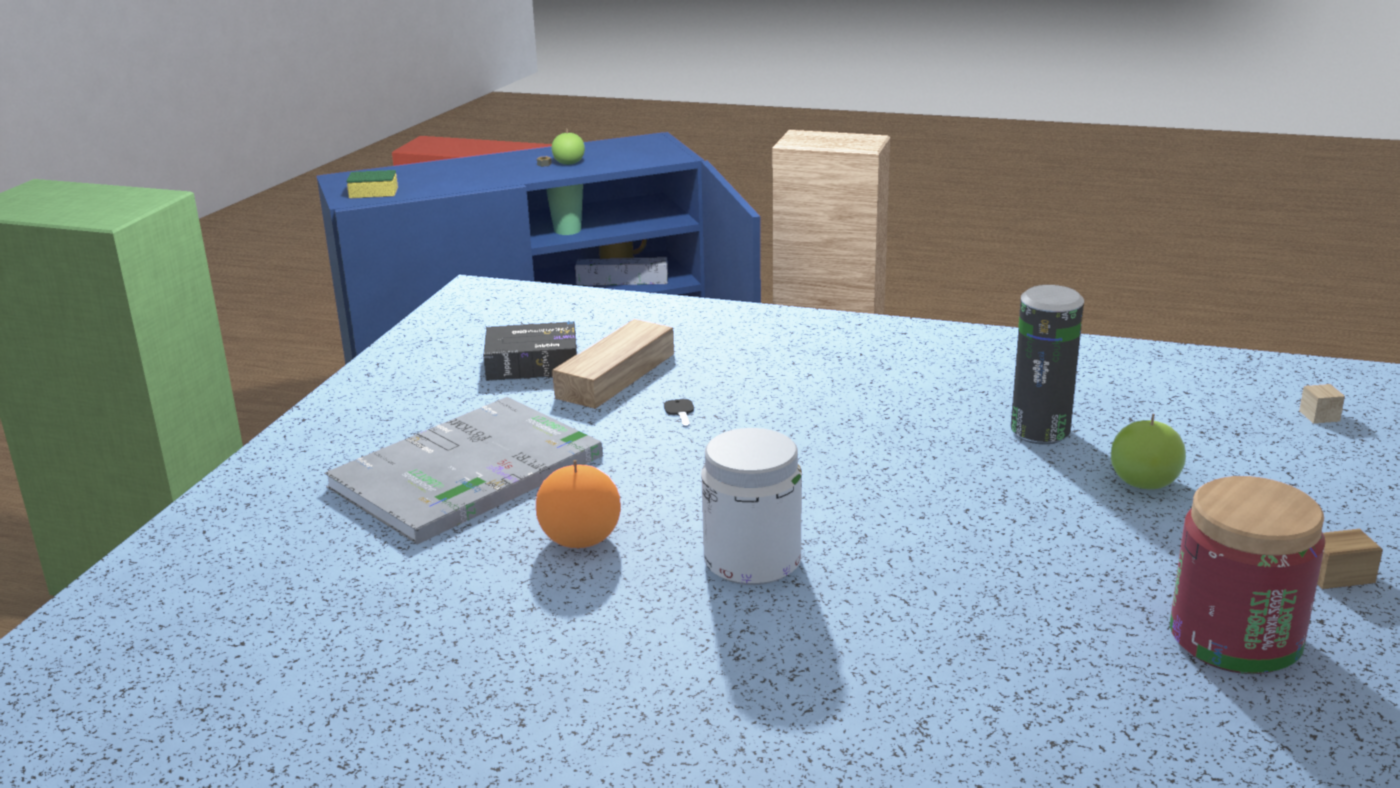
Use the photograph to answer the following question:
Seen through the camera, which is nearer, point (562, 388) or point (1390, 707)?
point (1390, 707)

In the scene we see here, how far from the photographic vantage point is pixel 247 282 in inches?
163.39

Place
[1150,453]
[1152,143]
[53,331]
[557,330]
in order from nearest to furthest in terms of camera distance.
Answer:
[1150,453]
[557,330]
[53,331]
[1152,143]

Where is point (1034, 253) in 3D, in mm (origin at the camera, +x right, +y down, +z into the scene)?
(1005, -422, 4193)

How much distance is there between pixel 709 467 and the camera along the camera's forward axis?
1026 millimetres

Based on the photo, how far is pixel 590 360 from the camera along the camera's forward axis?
4.425 ft

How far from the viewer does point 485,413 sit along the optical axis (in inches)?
50.76

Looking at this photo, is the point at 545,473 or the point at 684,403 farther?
the point at 684,403

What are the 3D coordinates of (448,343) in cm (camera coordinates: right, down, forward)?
(-26.5, -5.3, 147.1)

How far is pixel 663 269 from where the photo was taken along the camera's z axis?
2917mm

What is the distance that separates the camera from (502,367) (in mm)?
1381

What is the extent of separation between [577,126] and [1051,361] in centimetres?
460.8

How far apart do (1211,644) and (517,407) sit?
64.7 centimetres

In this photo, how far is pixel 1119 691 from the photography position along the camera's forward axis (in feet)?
3.044

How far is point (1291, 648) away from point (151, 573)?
2.748 feet

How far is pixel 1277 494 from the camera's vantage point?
36.90 inches

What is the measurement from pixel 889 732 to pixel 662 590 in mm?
224
